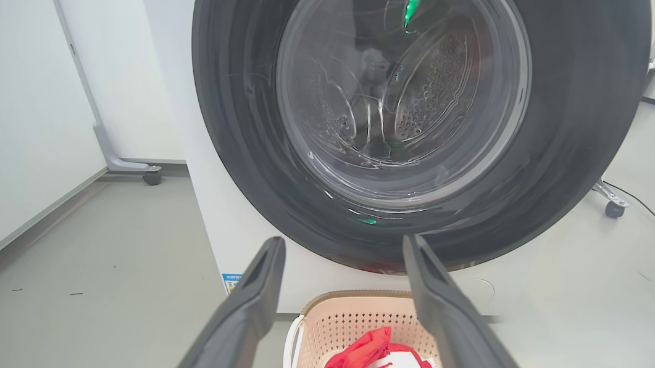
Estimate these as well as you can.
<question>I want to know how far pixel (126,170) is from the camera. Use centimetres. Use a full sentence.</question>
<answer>From the lens, pixel (126,170) is about 107.0 centimetres away.</answer>
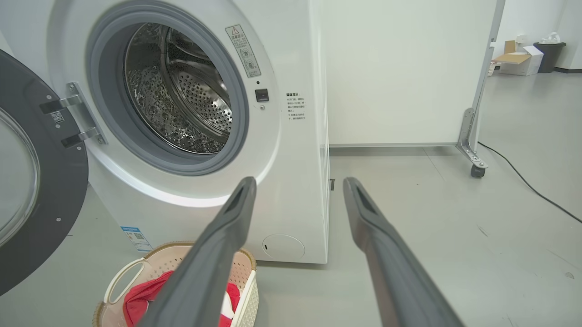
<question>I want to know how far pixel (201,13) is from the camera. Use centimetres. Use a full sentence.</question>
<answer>From the lens, pixel (201,13) is about 33.7 centimetres away.</answer>
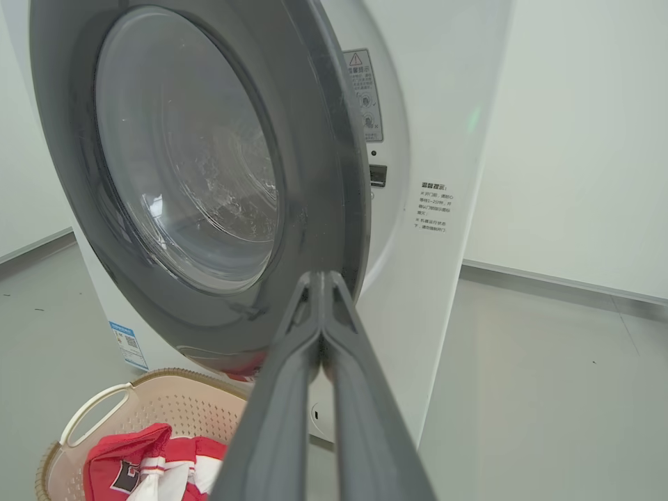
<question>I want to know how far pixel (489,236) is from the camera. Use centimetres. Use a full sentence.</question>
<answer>From the lens, pixel (489,236) is about 94.0 centimetres away.</answer>
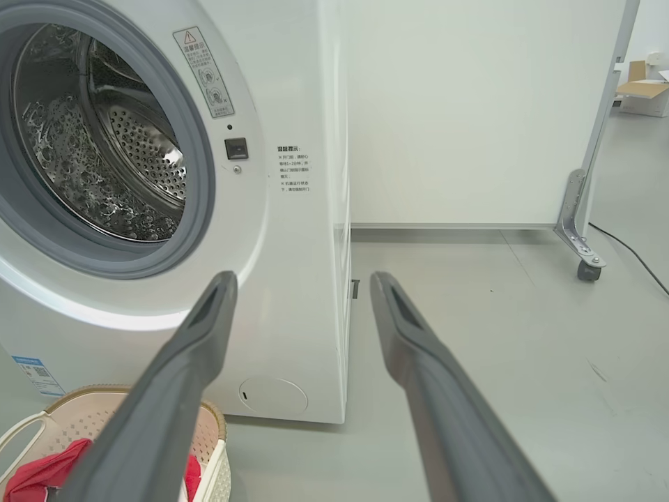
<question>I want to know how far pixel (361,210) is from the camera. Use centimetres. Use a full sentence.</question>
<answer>From the lens, pixel (361,210) is about 102.4 centimetres away.</answer>
